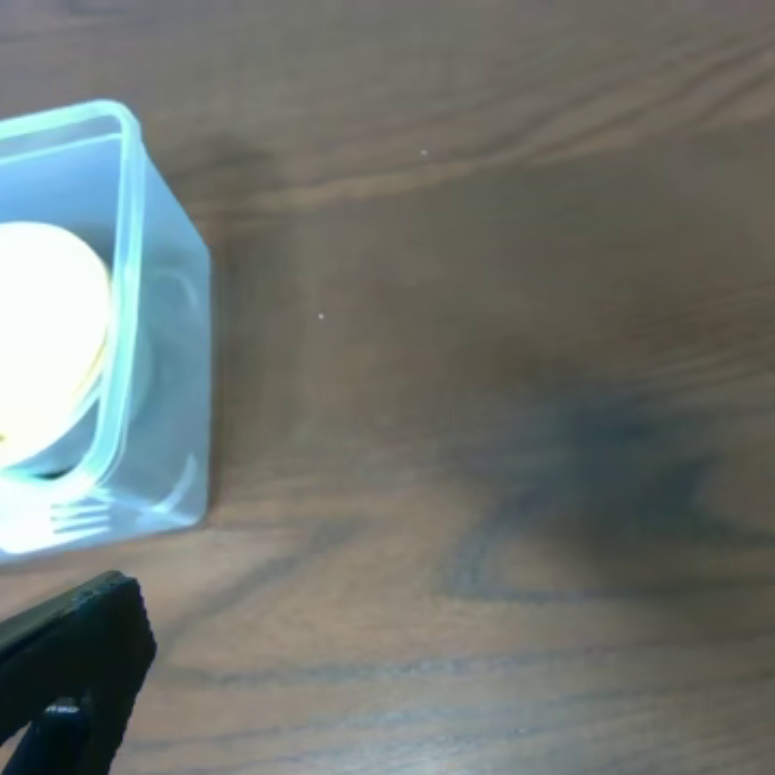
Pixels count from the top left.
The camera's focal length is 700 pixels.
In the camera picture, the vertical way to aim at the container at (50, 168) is up.
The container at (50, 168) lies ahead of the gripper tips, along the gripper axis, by 26 centimeters.
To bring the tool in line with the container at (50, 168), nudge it left.
